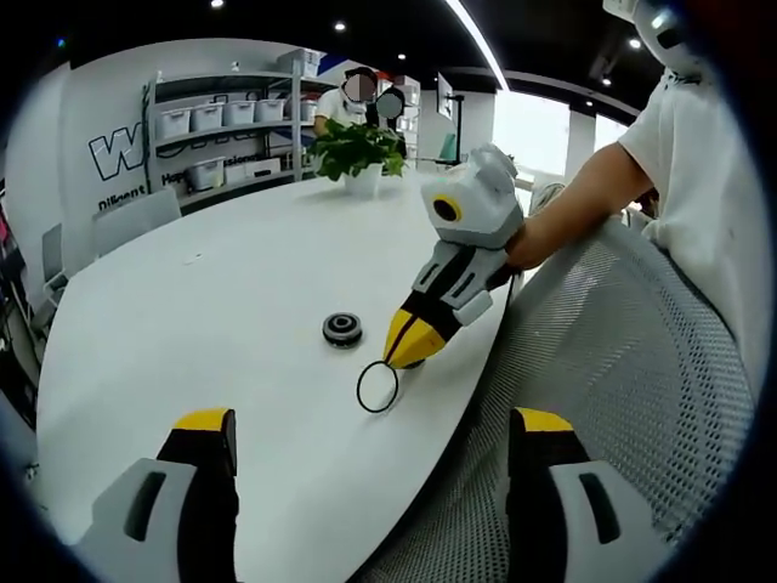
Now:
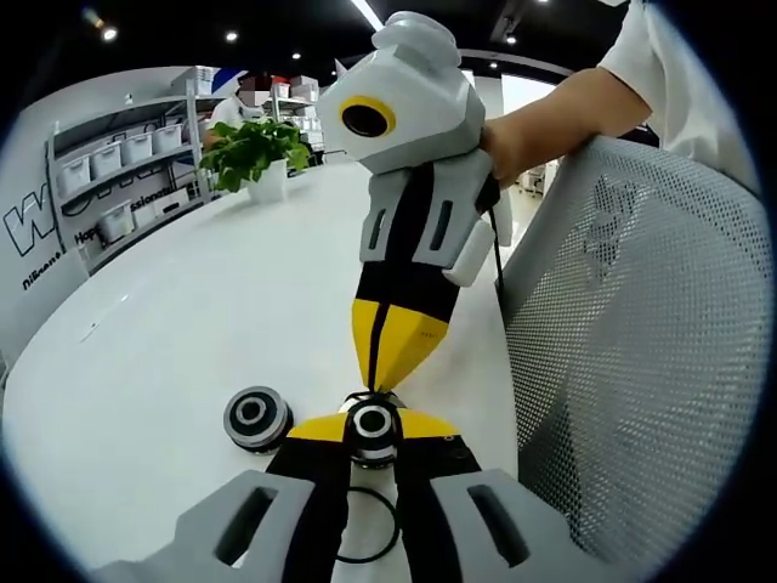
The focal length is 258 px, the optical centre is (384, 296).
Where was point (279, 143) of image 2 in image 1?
[380, 150]
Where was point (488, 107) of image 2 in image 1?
[579, 144]
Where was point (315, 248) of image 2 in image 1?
[395, 246]
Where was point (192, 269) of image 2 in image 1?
[296, 235]
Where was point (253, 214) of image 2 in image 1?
[347, 203]
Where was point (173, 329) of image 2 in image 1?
[282, 273]
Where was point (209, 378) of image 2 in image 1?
[311, 305]
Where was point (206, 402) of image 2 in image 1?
[307, 317]
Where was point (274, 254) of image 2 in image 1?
[365, 242]
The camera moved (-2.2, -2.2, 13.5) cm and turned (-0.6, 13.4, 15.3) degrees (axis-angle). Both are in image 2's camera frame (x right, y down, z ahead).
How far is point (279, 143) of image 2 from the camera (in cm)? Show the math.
Match in image 1: (380, 150)
Lens distortion: too large to triangulate
Depth by eye ≈ 61.3 cm
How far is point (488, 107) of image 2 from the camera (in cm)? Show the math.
Match in image 1: (579, 144)
Lens distortion: too large to triangulate
Depth by eye ≈ 399.9 cm
